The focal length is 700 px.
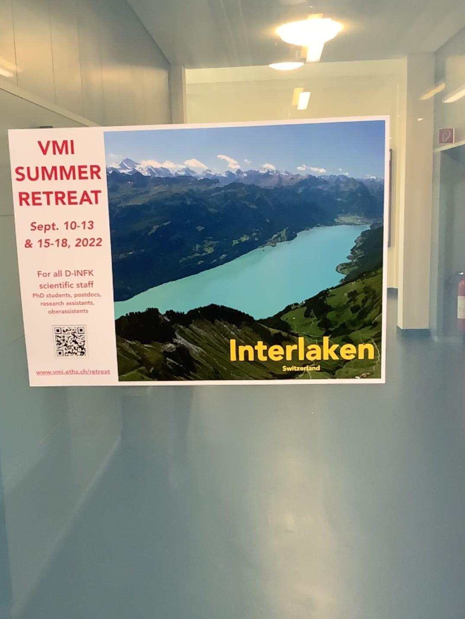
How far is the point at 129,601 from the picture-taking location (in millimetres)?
2851

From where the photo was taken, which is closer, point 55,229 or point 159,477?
point 55,229

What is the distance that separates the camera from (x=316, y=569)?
309 cm

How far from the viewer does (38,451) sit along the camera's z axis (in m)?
3.03

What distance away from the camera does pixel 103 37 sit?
4.59 meters

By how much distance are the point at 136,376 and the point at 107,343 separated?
5 centimetres

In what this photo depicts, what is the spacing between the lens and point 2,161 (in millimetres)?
2565

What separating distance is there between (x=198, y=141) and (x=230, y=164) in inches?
1.8

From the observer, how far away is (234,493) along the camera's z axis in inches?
154

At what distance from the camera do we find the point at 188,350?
2.66 ft

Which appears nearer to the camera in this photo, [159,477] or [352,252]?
[352,252]

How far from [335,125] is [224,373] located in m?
0.30

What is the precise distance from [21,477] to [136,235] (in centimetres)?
236

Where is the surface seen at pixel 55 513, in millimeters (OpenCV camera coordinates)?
(-836, 961, 3244)

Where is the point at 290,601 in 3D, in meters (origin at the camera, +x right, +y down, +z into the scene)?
(0.24, 1.20, 2.83)

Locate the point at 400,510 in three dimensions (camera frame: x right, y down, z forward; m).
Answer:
(0.87, 1.04, 3.59)

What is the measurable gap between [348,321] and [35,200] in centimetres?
38

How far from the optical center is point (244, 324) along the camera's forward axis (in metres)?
0.81

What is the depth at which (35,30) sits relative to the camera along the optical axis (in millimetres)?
3169

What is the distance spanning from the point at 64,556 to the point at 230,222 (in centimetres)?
285
